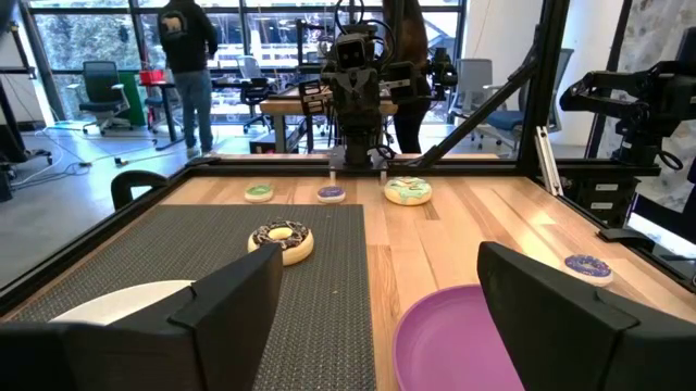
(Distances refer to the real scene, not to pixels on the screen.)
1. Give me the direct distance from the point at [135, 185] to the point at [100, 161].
3.63 m
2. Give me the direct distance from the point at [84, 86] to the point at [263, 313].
5.27 m
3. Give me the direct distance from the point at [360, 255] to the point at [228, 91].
4.08 m
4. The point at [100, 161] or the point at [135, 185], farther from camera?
the point at [100, 161]
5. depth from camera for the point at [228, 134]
4.12 m
